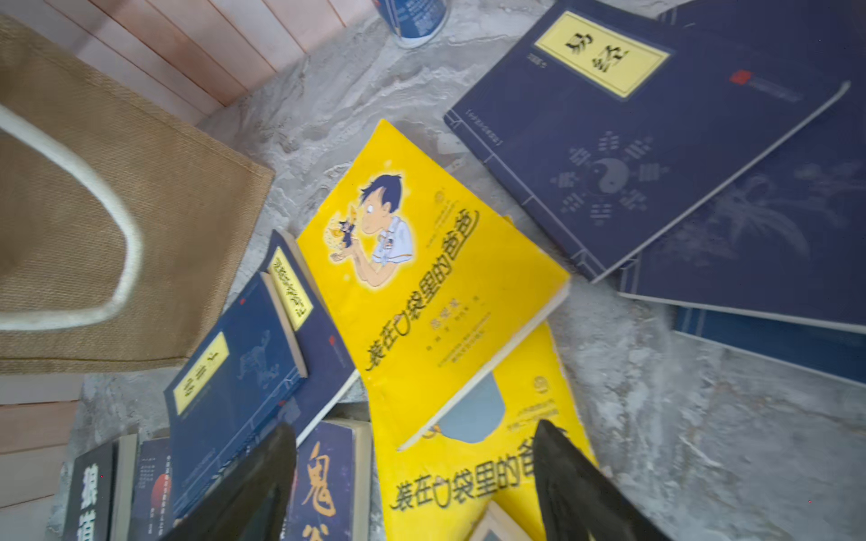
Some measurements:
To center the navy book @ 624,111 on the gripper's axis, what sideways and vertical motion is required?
Right: 13.5 cm, up: 8.4 cm
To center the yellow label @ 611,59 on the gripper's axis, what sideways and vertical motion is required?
Right: 13.3 cm, up: 11.4 cm
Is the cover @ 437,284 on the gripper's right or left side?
Right
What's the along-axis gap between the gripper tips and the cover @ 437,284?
12.7 cm
